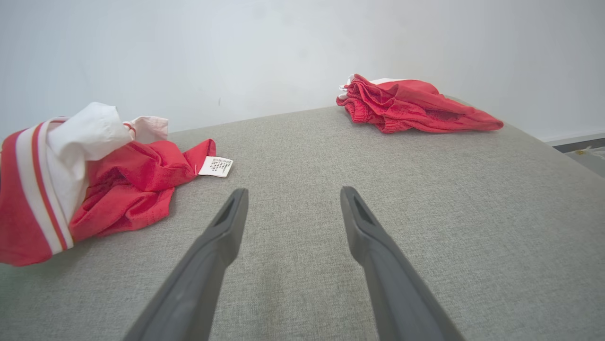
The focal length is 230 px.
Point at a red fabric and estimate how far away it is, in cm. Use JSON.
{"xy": [398, 105], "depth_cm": 28.0}
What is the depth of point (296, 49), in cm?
50.9
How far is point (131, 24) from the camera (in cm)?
45.1
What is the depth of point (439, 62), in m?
0.554
